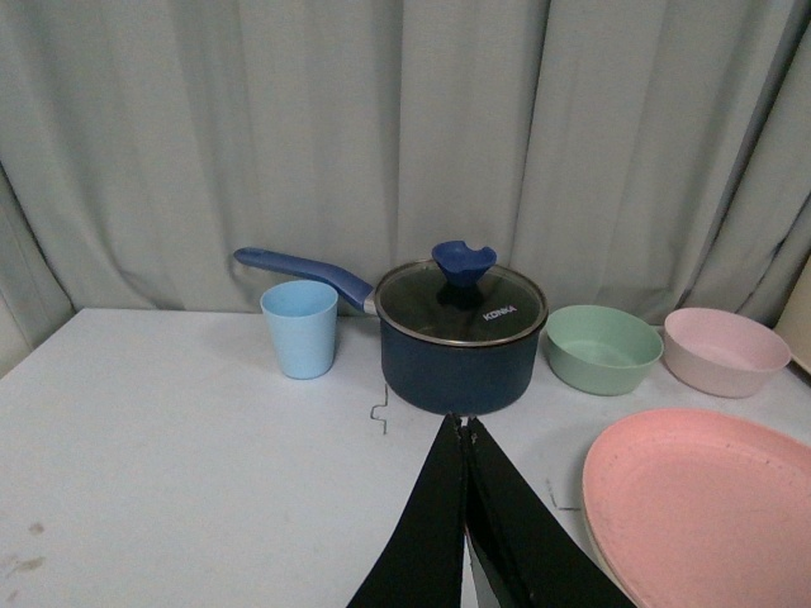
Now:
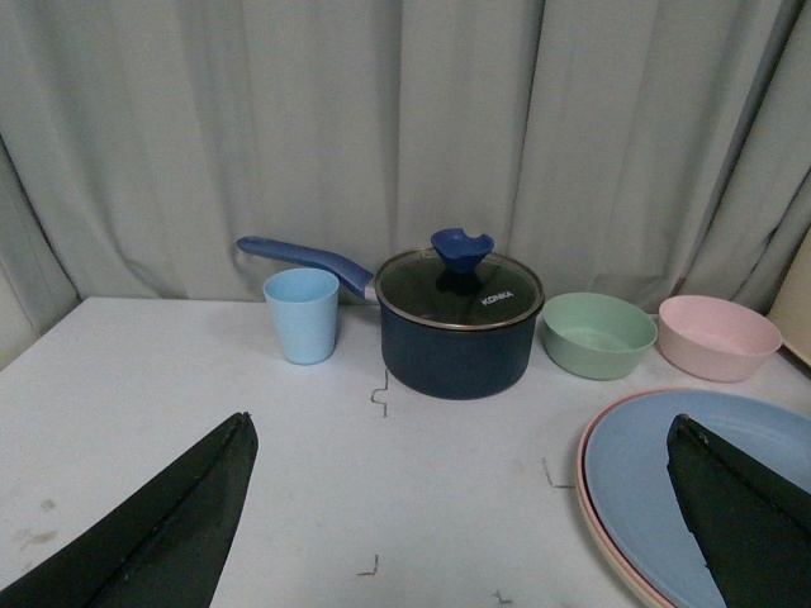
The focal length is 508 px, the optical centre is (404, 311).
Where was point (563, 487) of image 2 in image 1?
[567, 509]
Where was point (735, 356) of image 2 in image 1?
[743, 372]
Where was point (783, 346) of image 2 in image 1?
[792, 361]
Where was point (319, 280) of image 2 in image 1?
[318, 293]
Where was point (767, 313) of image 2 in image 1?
[774, 326]
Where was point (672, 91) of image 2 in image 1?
[678, 102]
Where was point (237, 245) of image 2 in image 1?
[234, 256]
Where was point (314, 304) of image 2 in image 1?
[313, 318]
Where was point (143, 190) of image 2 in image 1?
[139, 201]
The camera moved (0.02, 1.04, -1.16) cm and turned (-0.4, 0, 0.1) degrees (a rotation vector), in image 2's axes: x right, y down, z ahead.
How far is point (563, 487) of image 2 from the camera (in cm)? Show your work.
Match in image 1: (567, 509)
Lens distortion: small
Corrected for the turn = (567, 509) rotated by (0.4, 0, -0.1) degrees = (567, 505)
Shift in y = 505 - 487 = 18 px
Pixels from centre = 505 - 311 = 194 px
Depth = (focal length * move down - pixels from centre * move ahead) / shift = (508 * 1.04 - 194 * (-1.16)) / 18 = (528.32 - (-225.04)) / 18 = 753.36 / 18 = 41.9 cm
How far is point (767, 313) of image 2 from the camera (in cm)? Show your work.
Match in image 1: (774, 326)
Lens distortion: small
Corrected for the turn = (774, 326) rotated by (0.4, 0, -0.1) degrees = (774, 322)
Shift in y = 322 - 313 = 9 px, too small to triangulate
Depth: about 63.5 cm
